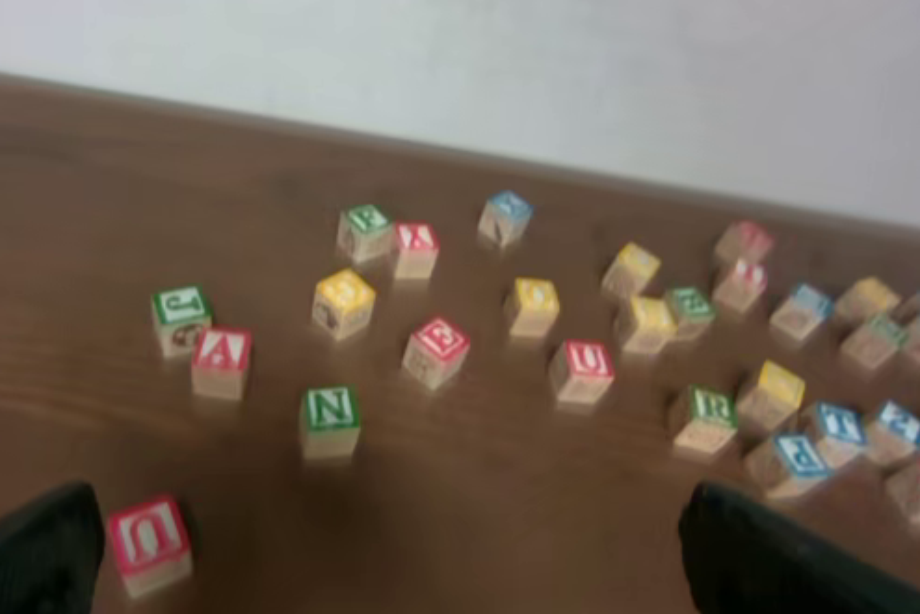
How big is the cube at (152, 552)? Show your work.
True size ≈ 3.9 cm
Edges: (136, 507), (165, 584)
Size in pixels = √((165 - 136)² + (584 - 507)²) = 82 px
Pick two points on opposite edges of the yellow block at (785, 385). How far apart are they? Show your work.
True size ≈ 3.2 cm
Edges: (760, 371), (802, 395)
Size in pixels = √((802 - 760)² + (395 - 371)²) = 48 px
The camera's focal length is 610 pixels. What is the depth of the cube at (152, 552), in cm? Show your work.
Depth = focal length × true size / size in pixels = 610 × 3.9 / 82 = 29.0 cm
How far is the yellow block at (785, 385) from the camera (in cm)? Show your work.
Depth = focal length × true size / size in pixels = 610 × 3.2 / 48 = 40.7 cm
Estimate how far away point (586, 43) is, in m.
0.533
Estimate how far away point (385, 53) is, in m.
0.540
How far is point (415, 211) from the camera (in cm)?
52.7
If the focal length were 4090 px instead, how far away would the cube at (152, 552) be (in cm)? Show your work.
Depth = focal length × true size / size in pixels = 4090 × 3.9 / 82 = 194.5 cm
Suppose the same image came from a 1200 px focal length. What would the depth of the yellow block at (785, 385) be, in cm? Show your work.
Depth = focal length × true size / size in pixels = 1200 × 3.2 / 48 = 80.0 cm
